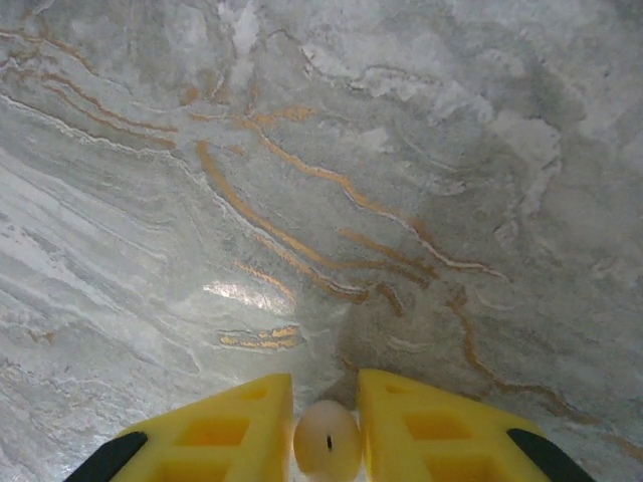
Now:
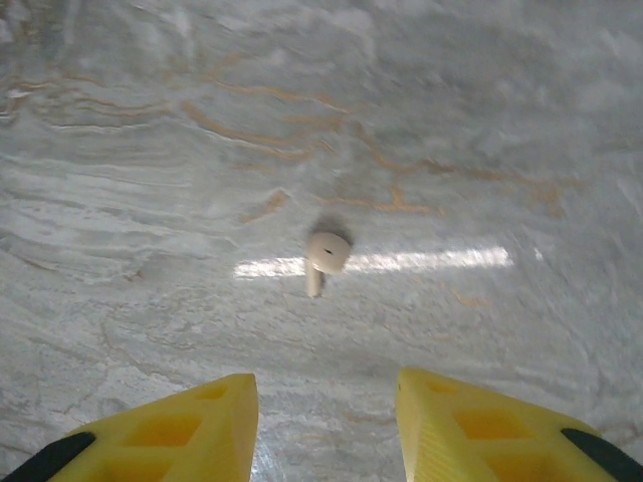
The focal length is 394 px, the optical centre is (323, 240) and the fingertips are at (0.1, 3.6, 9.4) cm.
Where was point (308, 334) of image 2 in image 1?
out of view
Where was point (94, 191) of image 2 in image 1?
[29, 206]
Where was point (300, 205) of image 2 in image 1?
[317, 359]
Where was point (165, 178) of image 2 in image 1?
[132, 233]
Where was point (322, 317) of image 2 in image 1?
out of view
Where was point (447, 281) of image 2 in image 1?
out of view
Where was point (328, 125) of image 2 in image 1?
[411, 269]
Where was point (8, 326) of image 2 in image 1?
out of view
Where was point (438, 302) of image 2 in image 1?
out of view
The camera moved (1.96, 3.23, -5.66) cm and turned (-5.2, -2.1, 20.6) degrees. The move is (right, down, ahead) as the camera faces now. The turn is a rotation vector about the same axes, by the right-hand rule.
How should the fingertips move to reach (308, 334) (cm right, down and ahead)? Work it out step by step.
Same point in image 1: out of view, so can't triangulate
Estimated depth ≈ 18.0 cm
Right of the camera = (x - centre x) · depth / focal length = (308 - 323) · 18.0 / 394 = -0.7 cm
Down from the camera = (y - centre y) · depth / focal length = (334 - 240) · 18.0 / 394 = 4.3 cm
Offset = (right, down, depth) - fingertips = (-0.7, 4.3, 18.0) - (0.1, 3.6, 9.4) = (-0.8, 0.7, 8.6) cm
Would closing now pinch that exact spot? no
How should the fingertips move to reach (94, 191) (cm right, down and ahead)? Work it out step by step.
Same point in image 1: (29, 206)
Lens distortion: small
Without the rotation = (29, 206) rotated by (5.2, 2.1, -20.6) degrees = (51, 273)
Disparity in y = 273 - 191 = 82 px
Pixels from centre = 273 - 240 = 33 px
Depth = (focal length · move down - pixels from centre · move ahead) / disparity = (394 · 3.23 - 33 · (-5.66)) / 82 = (1272.62 - (-186.78)) / 82 = 1459.4 / 82 = 17.8 cm
Right of the camera = (x - centre x) · depth / focal length = (94 - 323) · 17.8 / 394 = -10.3 cm
Down from the camera = (y - centre y) · depth / focal length = (191 - 240) · 17.8 / 394 = -2.2 cm
Offset = (right, down, depth) - fingertips = (-10.3, -2.2, 17.8) - (0.1, 3.6, 9.4) = (-10.4, -5.8, 8.4) cm
Would closing now pinch that exact spot? no
